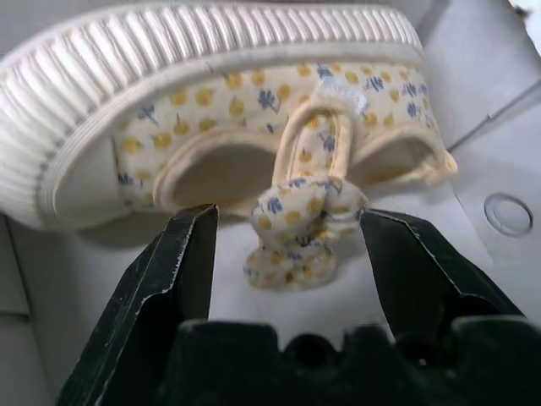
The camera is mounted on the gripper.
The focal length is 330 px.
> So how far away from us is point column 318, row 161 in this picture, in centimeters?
Somewhere near 11.3 centimetres.
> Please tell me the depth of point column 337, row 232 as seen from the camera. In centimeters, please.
11.6 centimetres or so.
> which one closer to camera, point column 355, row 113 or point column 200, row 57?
Point column 200, row 57 is in front.
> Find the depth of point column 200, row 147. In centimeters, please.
The depth is 10.1 centimetres.
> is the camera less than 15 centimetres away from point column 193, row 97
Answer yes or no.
Yes.
